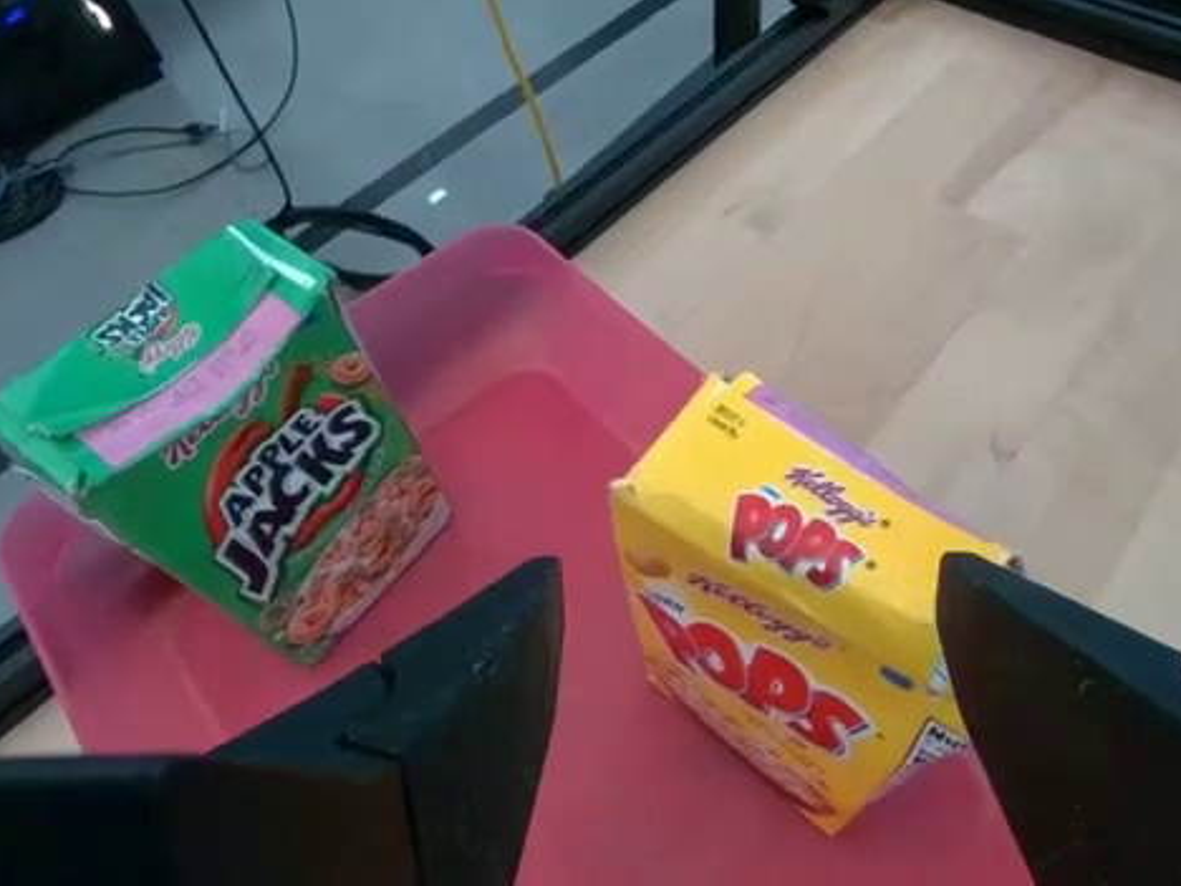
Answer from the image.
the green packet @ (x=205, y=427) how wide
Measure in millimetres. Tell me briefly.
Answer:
Edge to edge, the green packet @ (x=205, y=427) spans 72 millimetres.
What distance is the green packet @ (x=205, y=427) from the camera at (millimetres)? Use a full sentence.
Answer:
The green packet @ (x=205, y=427) appears at a camera distance of 191 millimetres.
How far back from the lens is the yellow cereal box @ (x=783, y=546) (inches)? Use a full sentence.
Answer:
From where the picture was taken, the yellow cereal box @ (x=783, y=546) is about 6 inches away.
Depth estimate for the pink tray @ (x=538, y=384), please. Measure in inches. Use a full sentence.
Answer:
The range from the camera to the pink tray @ (x=538, y=384) is 13 inches.
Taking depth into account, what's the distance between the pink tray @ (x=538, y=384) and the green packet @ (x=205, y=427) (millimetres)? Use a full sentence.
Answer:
The vector from the pink tray @ (x=538, y=384) to the green packet @ (x=205, y=427) has a length of 147 millimetres.
